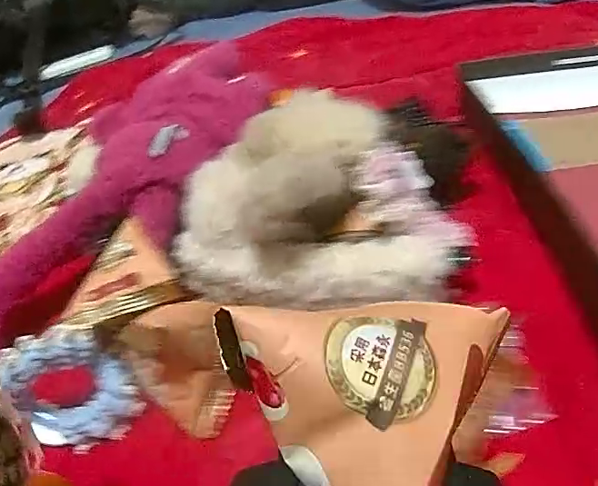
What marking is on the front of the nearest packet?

It has a round emblem with a wreath-like border, Chinese characters in the middle and a dark ribbon across one side.

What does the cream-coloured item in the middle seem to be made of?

Soft, fluffy fabric or faux fur

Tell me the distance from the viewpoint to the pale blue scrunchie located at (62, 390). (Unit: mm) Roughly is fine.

I'd say 235 millimetres.

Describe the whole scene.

Soft, fluffy items and shiny packets are scattered across a bright red surface. A magenta plush lies behind a cream fluffy item, with orange packets and a pale blue ring-shaped item nearer the camera. A dark-edged object sits at the right, and the picture is somewhat blurred.

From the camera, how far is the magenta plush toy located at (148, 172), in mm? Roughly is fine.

Maybe 262 millimetres.

